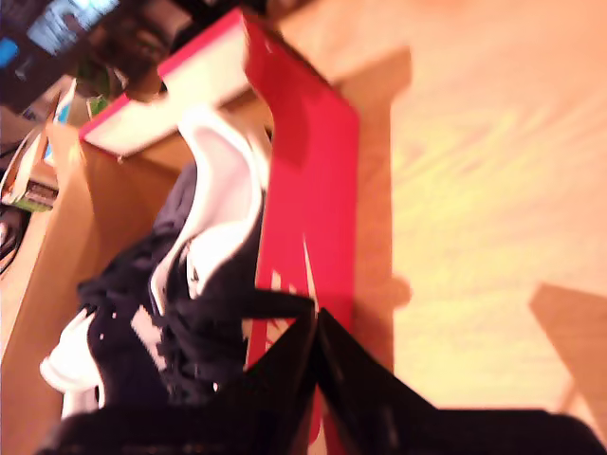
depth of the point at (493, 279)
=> 21.3 centimetres
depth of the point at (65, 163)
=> 36.5 centimetres
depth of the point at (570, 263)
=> 19.3 centimetres
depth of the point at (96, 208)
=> 36.5 centimetres
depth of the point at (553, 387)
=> 18.1 centimetres
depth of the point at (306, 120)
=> 25.9 centimetres
